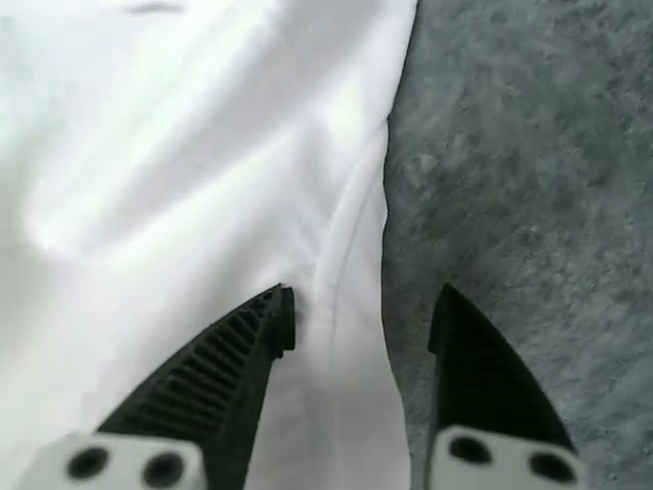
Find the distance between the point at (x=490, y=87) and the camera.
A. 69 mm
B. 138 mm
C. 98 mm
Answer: B
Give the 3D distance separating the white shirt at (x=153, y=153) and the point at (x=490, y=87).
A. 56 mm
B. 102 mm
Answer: B
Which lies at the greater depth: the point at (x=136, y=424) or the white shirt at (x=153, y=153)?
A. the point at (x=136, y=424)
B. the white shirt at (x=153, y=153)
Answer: B
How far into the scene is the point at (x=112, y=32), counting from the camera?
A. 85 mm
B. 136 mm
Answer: B
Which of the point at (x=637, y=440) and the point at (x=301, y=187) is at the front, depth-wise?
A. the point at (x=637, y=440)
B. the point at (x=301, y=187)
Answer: B
